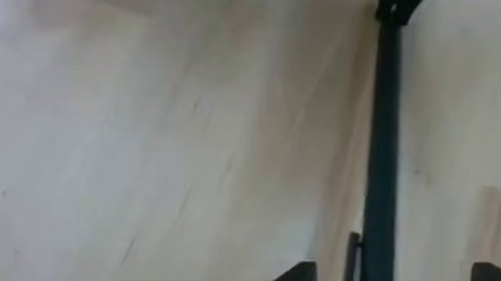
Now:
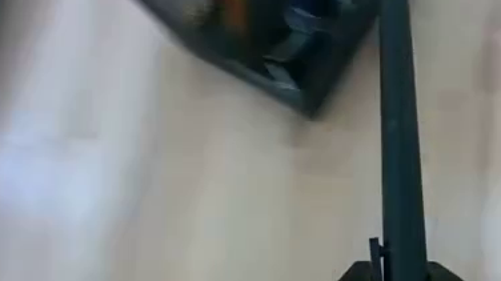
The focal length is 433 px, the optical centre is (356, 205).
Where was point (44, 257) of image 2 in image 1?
out of view
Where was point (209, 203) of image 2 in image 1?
out of view
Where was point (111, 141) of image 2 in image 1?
out of view
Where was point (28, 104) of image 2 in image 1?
out of view
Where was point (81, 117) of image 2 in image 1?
out of view
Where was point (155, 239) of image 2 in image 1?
out of view
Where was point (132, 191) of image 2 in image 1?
out of view
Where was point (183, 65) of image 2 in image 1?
out of view
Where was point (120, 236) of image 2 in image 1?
out of view
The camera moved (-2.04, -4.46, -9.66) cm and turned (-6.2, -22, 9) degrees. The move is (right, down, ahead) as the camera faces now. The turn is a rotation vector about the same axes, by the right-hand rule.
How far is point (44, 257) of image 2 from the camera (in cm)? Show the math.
Same point in image 1: out of view, so can't triangulate
Depth by eye ≈ 27.2 cm
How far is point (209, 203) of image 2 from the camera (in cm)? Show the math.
Same point in image 1: out of view, so can't triangulate
Depth by eye ≈ 26.3 cm
